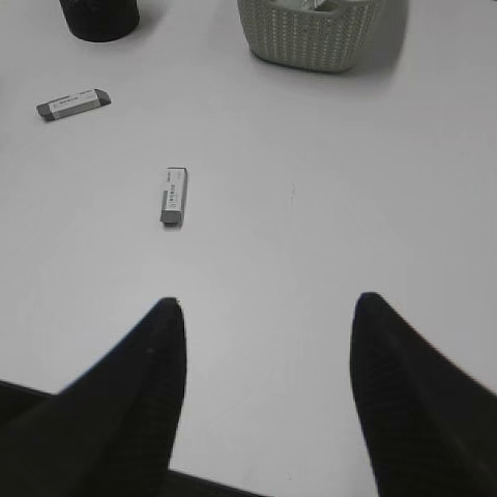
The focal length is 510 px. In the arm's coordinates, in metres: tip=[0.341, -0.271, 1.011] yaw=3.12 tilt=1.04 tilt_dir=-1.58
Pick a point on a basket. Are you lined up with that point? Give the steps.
Basket: pixel (326, 40)
Where the gripper would land, going straight down: (269, 487)
Gap right in the image ≈ 0.057 m
Gap up in the image ≈ 0.370 m
Image right, in the arm's axes = (cos(yaw), sin(yaw)) = (cos(3.12), sin(3.12)) = (-1.000, 0.022)
Image up, in the arm's axes = (-sin(yaw), cos(yaw)) = (-0.022, -1.000)
Move = gap right × image right + gap up × image up = 0.057 × (-1.000, 0.022) + 0.370 × (-0.022, -1.000) = (-0.065, -0.369) m
New position = tip + move = (0.341, -0.271) + (-0.065, -0.369) = (0.276, -0.640) m
Length of the move = √((-0.065)² + (-0.369)²) = 0.375 m
Lined up (within 0.02 m)? 0.375 ≥ 0.02, so no
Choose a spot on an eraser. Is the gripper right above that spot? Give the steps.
Eraser: pixel (61, 108)
Where the gripper would land, going straight down: (269, 487)
Gap right in the image ≈ -0.187 m
Gap up in the image ≈ 0.311 m
Image right, in the arm's axes = (cos(yaw), sin(yaw)) = (cos(3.12), sin(3.12)) = (-1.000, 0.022)
Image up, in the arm's axes = (-sin(yaw), cos(yaw)) = (-0.022, -1.000)
Move = gap right × image right + gap up × image up = -0.187 × (-1.000, 0.022) + 0.311 × (-0.022, -1.000) = (0.180, -0.315) m
New position = tip + move = (0.341, -0.271) + (0.180, -0.315) = (0.521, -0.586) m
Length of the move = √(0.180² + (-0.315)²) = 0.363 m
Lined up (within 0.02 m)? 0.363 ≥ 0.02, so no
